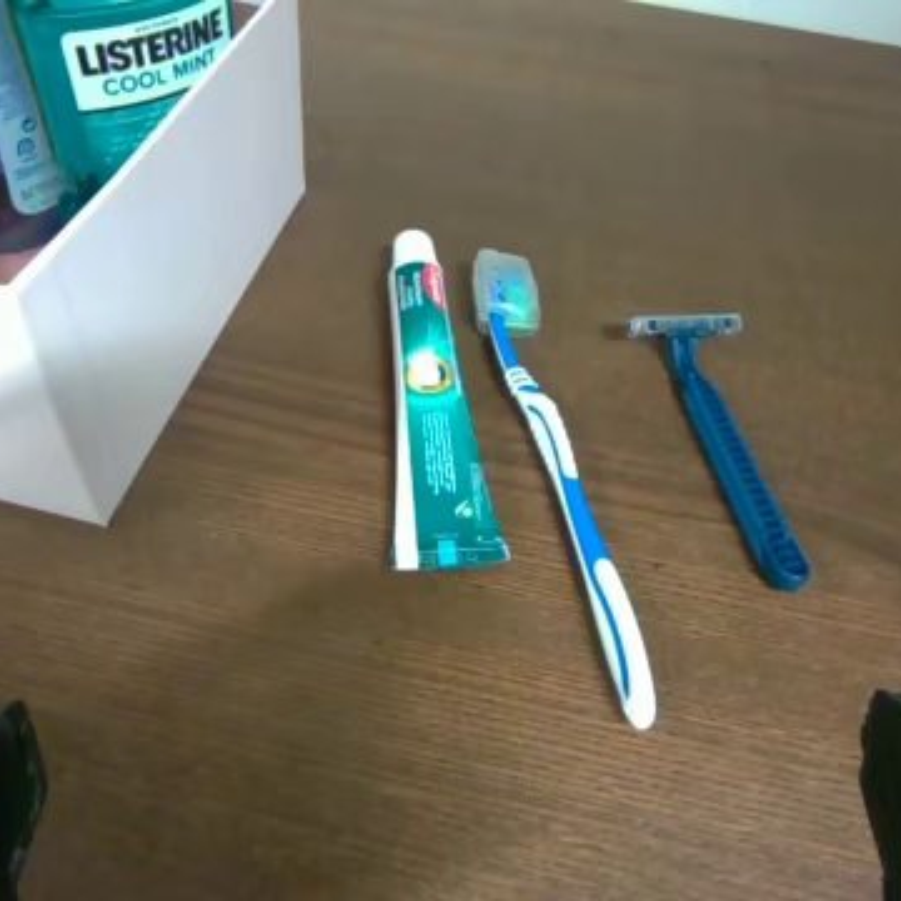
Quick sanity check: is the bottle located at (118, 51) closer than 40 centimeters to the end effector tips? Yes
